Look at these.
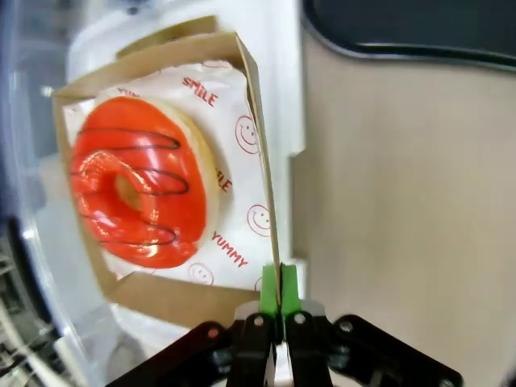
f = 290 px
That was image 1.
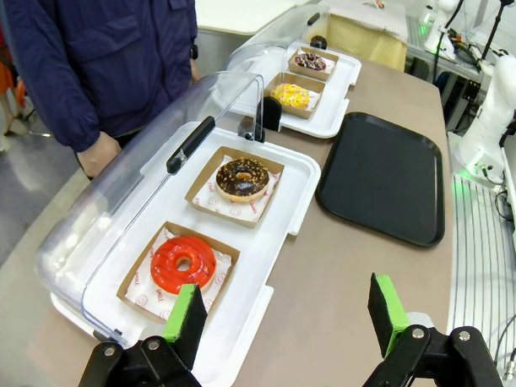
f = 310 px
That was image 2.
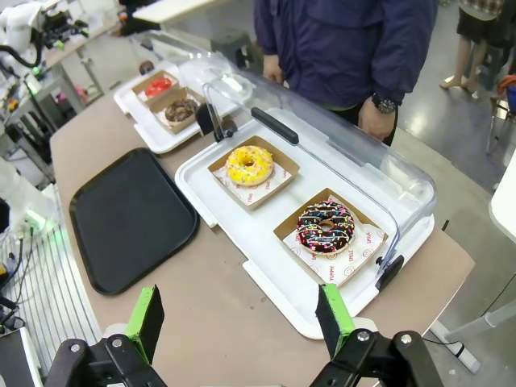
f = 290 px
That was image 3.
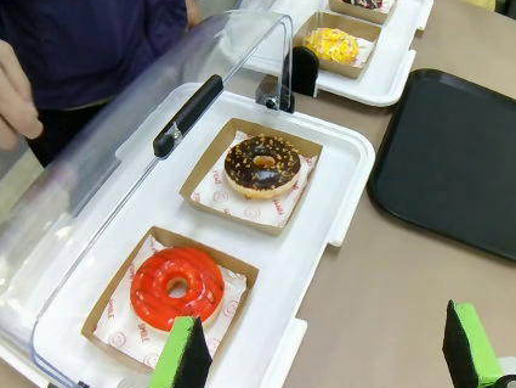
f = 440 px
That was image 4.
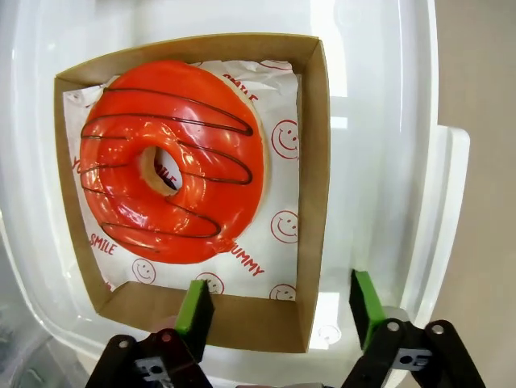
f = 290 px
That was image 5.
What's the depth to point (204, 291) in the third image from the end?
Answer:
469 mm
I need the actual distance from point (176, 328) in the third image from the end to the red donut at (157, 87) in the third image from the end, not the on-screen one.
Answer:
718 mm
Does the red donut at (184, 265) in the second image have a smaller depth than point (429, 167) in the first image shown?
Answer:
no
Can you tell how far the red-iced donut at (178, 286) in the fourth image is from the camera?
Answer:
448 mm
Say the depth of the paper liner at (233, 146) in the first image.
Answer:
133 mm
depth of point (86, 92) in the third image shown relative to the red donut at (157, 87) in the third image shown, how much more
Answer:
1837 mm
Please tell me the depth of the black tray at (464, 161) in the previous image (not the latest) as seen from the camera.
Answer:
590 mm
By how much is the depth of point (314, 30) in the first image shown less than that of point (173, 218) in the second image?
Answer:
286 mm
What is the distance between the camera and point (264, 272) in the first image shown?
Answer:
135 mm
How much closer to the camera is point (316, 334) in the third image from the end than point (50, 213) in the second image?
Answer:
1061 mm
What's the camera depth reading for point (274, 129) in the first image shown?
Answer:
261 mm
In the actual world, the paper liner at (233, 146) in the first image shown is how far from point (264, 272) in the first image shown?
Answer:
61 mm
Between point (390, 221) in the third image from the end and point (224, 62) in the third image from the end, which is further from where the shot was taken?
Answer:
point (224, 62) in the third image from the end
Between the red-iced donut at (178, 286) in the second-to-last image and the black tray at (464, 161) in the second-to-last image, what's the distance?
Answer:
432 mm
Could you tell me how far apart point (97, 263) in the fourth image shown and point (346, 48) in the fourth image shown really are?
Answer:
509 mm
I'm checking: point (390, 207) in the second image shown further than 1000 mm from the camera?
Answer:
no
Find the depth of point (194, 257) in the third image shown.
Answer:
509 mm
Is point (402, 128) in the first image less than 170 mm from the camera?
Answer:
no
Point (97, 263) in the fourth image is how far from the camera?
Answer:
481 mm
